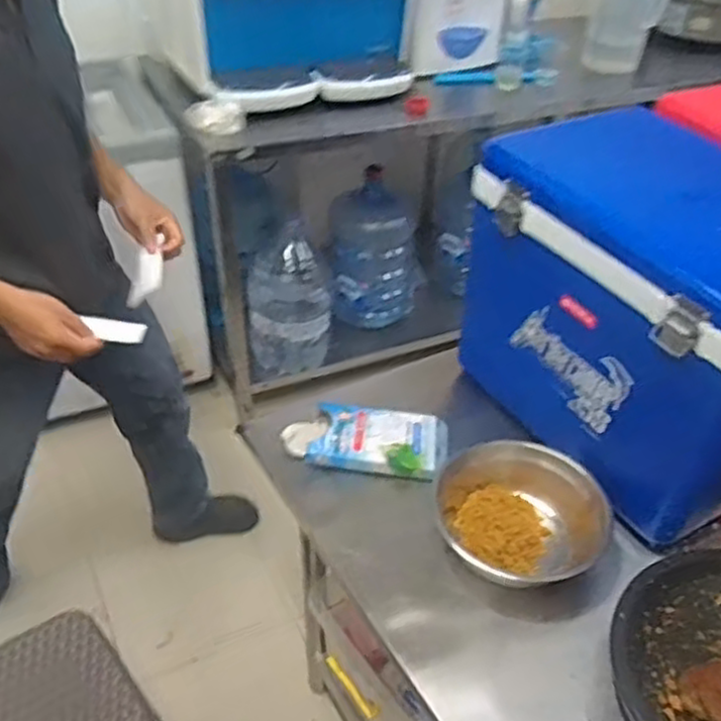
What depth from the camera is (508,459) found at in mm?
997

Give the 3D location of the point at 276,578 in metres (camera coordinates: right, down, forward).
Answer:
(-0.219, 0.571, 1.872)

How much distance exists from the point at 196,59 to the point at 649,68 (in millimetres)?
1361

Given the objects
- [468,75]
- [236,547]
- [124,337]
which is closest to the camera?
[124,337]

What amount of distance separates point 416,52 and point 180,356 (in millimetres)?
1076

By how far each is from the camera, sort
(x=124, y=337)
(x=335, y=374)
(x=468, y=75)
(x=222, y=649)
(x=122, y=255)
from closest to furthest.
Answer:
(x=124, y=337) → (x=122, y=255) → (x=222, y=649) → (x=468, y=75) → (x=335, y=374)

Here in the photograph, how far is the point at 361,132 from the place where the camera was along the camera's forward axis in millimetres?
2108

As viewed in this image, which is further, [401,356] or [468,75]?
[401,356]

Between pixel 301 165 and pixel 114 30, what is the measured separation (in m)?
0.615

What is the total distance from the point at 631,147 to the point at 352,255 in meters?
1.340

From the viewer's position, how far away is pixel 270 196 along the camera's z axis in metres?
2.287

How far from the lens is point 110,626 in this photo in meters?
1.727

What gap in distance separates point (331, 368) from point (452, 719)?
1688mm

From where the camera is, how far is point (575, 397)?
100.1cm

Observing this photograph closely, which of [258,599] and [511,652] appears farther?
[258,599]

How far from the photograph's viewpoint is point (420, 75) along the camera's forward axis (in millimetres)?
2166

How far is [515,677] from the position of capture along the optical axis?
828 mm

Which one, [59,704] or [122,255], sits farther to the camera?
[122,255]

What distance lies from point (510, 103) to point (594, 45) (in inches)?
15.40

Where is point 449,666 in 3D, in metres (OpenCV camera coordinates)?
(0.106, 0.365, 0.831)

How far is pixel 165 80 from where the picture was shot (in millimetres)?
2040

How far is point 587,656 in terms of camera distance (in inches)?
33.18

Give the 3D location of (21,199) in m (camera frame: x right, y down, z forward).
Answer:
(-0.482, -0.222, 1.122)
